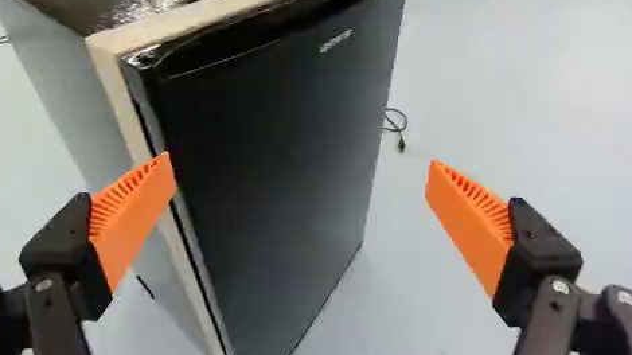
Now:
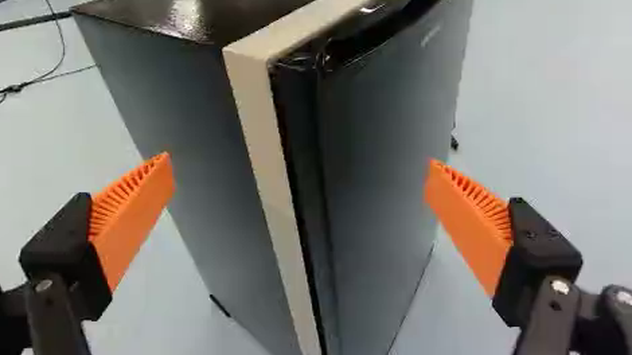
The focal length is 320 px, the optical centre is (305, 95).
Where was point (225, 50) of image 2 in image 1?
[87, 40]
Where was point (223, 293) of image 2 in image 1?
[147, 275]
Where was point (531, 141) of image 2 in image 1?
[475, 149]
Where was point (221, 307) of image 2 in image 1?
[146, 288]
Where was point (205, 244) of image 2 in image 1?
hidden
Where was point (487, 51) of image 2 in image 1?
[451, 58]
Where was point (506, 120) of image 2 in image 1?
[455, 126]
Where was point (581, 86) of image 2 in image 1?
[531, 100]
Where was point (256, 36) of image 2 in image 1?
[125, 27]
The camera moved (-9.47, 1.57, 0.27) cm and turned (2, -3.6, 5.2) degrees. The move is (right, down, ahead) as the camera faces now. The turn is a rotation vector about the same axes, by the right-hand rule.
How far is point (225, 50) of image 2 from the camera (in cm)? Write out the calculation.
Match in image 1: (87, 40)
Lens distortion: small
With the camera's turn undone = (87, 40) rotated by (-2, 3.6, -5.2) degrees = (113, 72)
Shift in x = 113 - 225 = -112 px
Pixels from centre = 113 - 305 = -192 px
Depth = (focal length × move right - pixels from centre × move ahead) / shift = (320 × (-9.47) - (-192) × 0.27) / (-112) = (-3030.4 - (-51.84)) / (-112) = -2978.56 / (-112) = 26.6 cm
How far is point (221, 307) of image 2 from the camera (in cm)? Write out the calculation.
Match in image 1: (146, 288)
Lens distortion: small
With the camera's turn undone = (146, 288) rotated by (-2, 3.6, -5.2) degrees = (185, 311)
Shift in x = 185 - 221 = -36 px
Pixels from centre = 185 - 305 = -120 px
Depth = (focal length × move right - pixels from centre × move ahead) / shift = (320 × (-9.47) - (-120) × 0.27) / (-36) = (-3030.4 - (-32.4)) / (-36) = -2998 / (-36) = 83.3 cm
